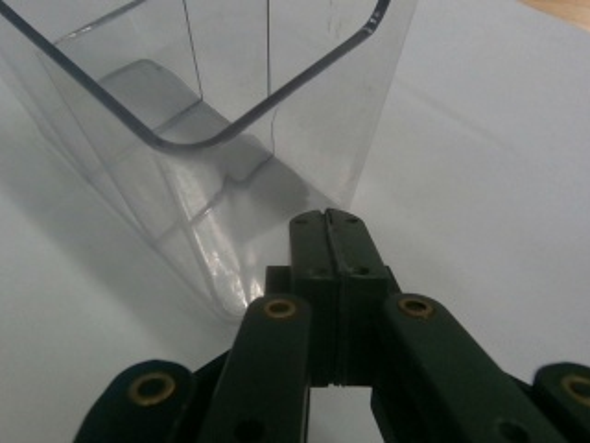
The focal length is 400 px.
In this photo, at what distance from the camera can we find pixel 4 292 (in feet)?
0.428

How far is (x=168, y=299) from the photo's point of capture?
5.19 inches

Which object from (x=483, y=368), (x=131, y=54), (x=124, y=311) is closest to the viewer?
(x=483, y=368)

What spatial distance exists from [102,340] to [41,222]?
0.053m

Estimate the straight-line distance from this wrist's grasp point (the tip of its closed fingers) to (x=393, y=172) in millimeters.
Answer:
65

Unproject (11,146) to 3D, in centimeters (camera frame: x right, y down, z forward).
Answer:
(-11.6, -3.1, 16.0)

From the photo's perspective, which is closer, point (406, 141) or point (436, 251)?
point (436, 251)

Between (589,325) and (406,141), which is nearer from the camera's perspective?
(589,325)

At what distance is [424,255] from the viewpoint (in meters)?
0.144

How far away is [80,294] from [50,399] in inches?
1.27

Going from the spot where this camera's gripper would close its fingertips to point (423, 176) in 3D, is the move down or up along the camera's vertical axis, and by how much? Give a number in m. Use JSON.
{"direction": "up", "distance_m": 0.024}

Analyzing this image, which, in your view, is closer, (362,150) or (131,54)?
(362,150)

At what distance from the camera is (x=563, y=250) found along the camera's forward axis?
0.148 meters

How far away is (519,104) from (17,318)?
0.218 metres

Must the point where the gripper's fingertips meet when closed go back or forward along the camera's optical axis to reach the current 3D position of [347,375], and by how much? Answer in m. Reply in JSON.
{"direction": "back", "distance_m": 0.036}

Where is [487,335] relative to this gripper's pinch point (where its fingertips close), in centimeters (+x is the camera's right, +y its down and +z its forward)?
(5.6, 3.1, 1.9)

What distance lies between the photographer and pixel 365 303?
7.7cm

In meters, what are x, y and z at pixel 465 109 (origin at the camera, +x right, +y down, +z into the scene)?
(0.077, -0.050, 0.181)

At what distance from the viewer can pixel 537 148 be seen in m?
0.172

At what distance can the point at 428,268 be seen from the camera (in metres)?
0.142

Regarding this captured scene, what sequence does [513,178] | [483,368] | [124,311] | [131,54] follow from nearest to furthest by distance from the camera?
[483,368] → [124,311] → [513,178] → [131,54]

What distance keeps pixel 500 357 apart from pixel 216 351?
0.295 ft

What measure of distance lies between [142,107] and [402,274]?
128 millimetres

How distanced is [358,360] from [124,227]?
10.3 centimetres

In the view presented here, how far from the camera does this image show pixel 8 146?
160 mm

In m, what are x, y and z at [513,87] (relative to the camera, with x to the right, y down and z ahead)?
(0.103, -0.063, 0.190)

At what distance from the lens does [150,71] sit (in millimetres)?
184
